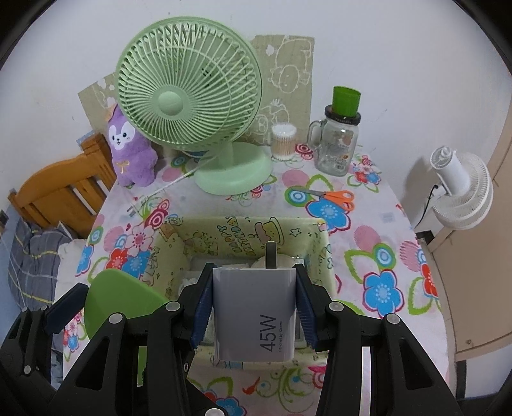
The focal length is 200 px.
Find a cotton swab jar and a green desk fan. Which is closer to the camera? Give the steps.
Cotton swab jar: pixel (283, 132), depth ≈ 38.9 cm
Green desk fan: pixel (189, 77), depth ≈ 16.9 cm
Depths: 16.9 < 38.9
Closer: green desk fan
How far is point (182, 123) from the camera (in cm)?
22.3
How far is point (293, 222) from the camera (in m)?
0.217
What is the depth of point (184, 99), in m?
0.191
